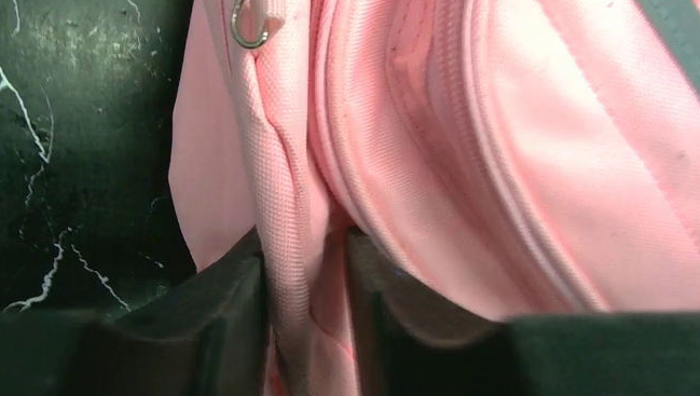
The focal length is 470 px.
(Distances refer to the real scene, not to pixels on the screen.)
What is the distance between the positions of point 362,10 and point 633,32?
0.065 metres

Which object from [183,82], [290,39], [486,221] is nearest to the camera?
[290,39]

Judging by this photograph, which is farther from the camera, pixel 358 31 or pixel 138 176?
pixel 138 176

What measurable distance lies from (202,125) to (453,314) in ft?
0.344

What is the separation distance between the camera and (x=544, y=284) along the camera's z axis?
0.134 metres

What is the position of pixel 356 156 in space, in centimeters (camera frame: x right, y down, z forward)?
(0.1, -1.1, 12.3)

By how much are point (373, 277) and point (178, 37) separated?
13.4 cm

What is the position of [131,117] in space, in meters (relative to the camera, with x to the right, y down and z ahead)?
(-0.085, -0.031, 0.173)

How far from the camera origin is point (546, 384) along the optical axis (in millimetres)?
32

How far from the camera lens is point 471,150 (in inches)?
4.50

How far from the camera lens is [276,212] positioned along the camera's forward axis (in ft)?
0.374

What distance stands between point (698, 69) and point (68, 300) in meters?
0.212

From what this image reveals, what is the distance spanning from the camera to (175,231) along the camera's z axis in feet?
0.618

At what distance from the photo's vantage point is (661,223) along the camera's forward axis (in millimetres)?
132

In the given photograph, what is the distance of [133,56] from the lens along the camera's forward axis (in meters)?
0.170

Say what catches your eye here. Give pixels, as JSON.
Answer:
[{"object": "small metal ring", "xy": [248, 15]}]

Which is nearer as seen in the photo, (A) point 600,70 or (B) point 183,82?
(A) point 600,70

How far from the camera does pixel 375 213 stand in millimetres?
128
